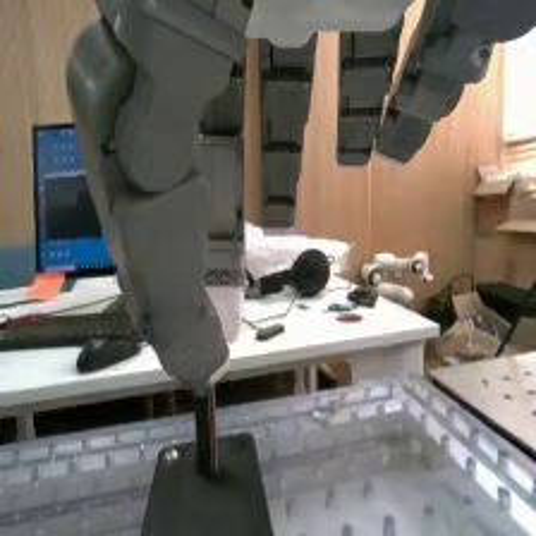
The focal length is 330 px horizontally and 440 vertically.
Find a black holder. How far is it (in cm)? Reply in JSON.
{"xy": [209, 496], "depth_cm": 19.3}
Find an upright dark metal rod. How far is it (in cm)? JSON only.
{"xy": [206, 434], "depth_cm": 20.9}
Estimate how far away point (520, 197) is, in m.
2.583
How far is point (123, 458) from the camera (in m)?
0.246
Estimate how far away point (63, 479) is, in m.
0.229
